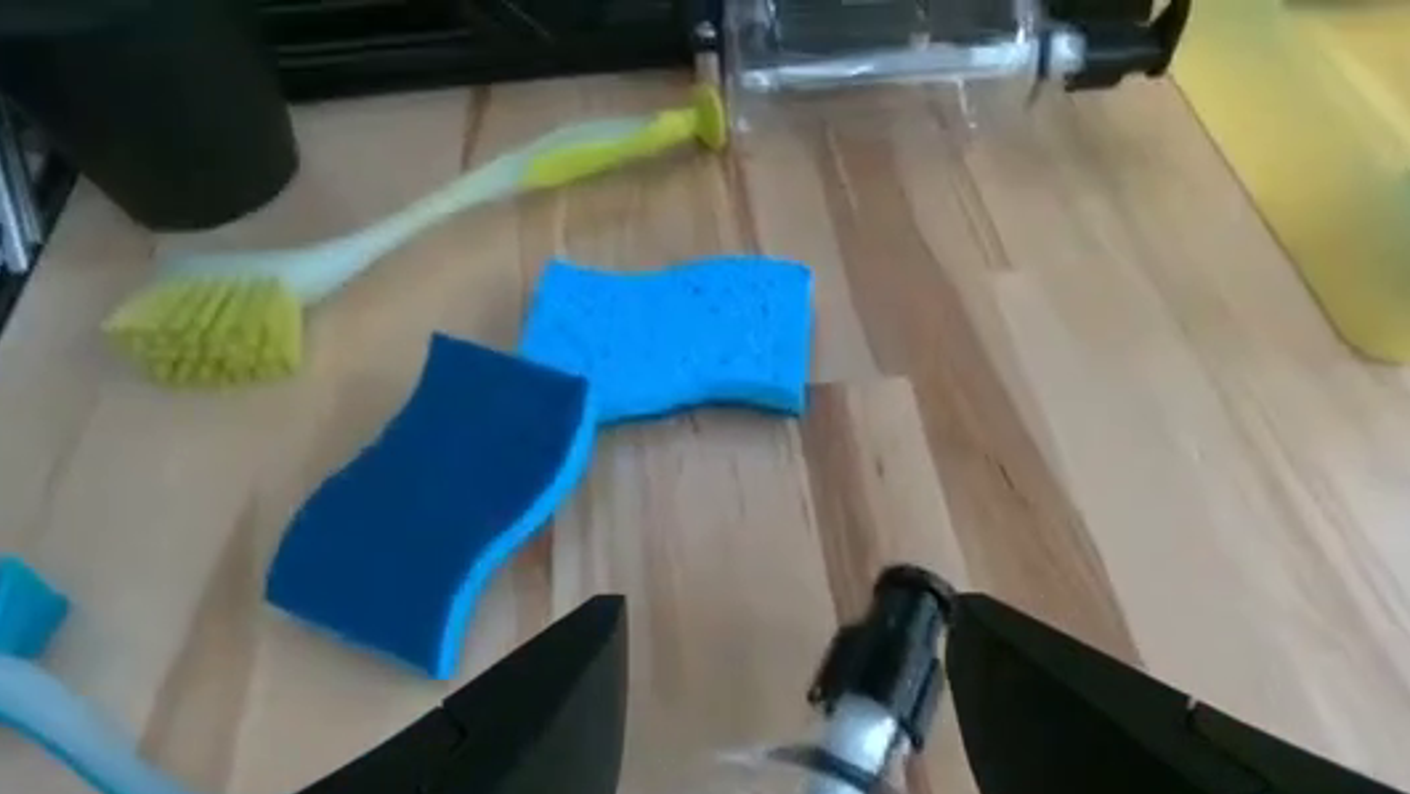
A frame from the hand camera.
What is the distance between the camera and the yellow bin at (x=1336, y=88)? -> 0.307 meters
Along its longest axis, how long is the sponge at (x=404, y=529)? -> 0.105 meters
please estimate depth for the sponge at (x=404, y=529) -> 0.269 meters
